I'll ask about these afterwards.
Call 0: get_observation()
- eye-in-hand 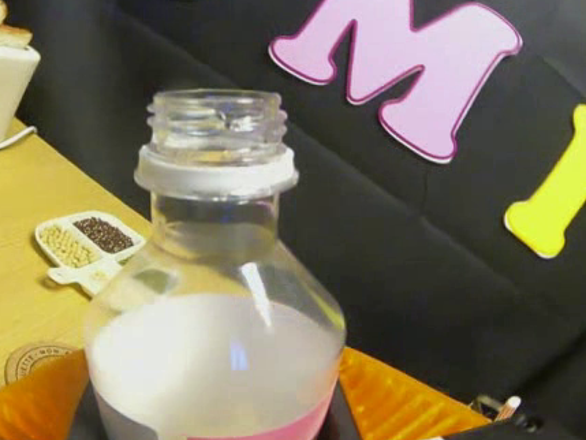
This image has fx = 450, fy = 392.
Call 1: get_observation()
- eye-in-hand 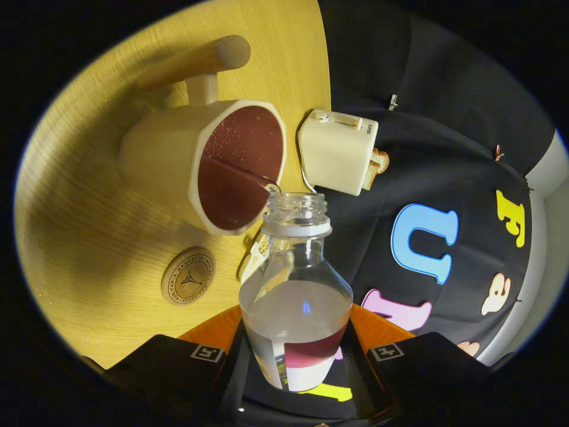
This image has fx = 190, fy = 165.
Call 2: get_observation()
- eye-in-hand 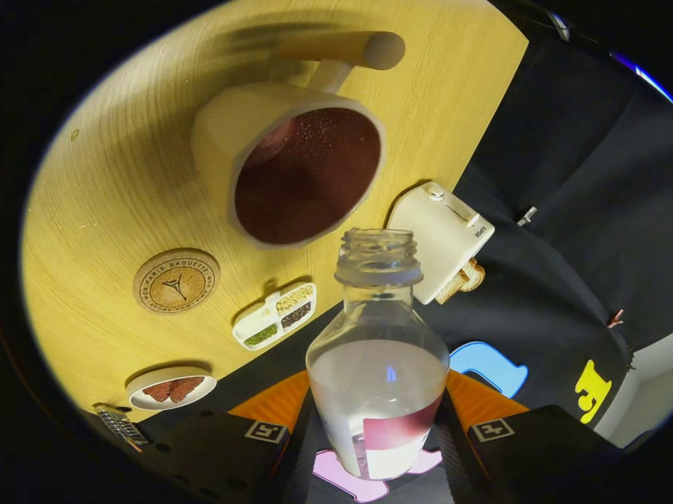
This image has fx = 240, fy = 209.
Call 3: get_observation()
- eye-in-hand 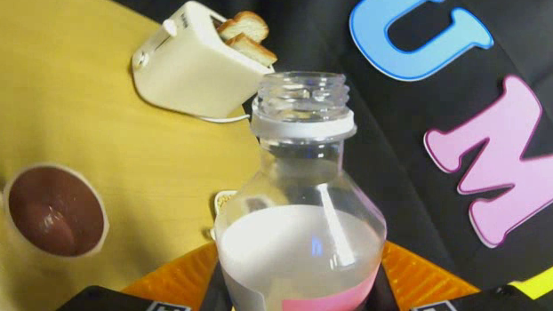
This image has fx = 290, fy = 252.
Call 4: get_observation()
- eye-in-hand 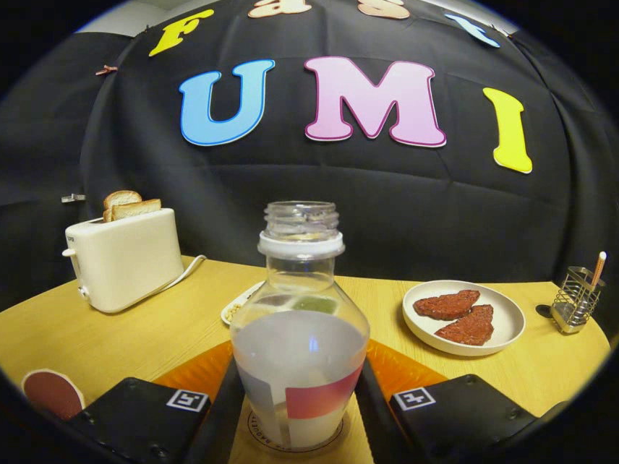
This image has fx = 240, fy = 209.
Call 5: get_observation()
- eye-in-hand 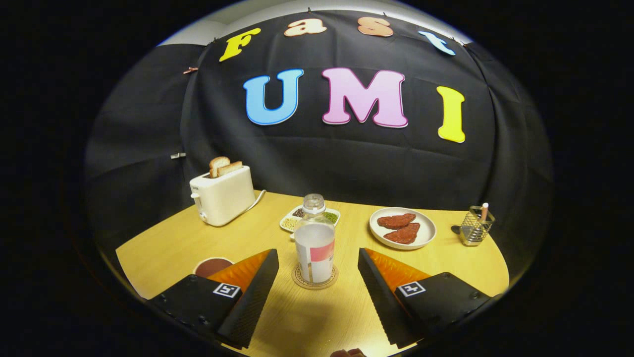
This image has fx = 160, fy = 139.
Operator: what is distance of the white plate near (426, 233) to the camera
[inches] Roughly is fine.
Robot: 14 inches.
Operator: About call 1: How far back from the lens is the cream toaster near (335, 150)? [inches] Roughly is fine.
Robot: 14 inches.
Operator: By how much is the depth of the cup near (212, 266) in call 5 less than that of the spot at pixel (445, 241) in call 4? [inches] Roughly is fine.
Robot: 13 inches.
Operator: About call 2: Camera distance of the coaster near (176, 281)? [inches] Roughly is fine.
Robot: 7 inches.
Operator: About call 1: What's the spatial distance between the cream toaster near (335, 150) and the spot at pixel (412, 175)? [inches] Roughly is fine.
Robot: 21 inches.
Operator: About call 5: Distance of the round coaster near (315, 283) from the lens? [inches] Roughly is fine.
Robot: 9 inches.
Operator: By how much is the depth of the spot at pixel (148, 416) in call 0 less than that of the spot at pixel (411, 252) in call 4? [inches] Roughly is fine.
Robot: 17 inches.
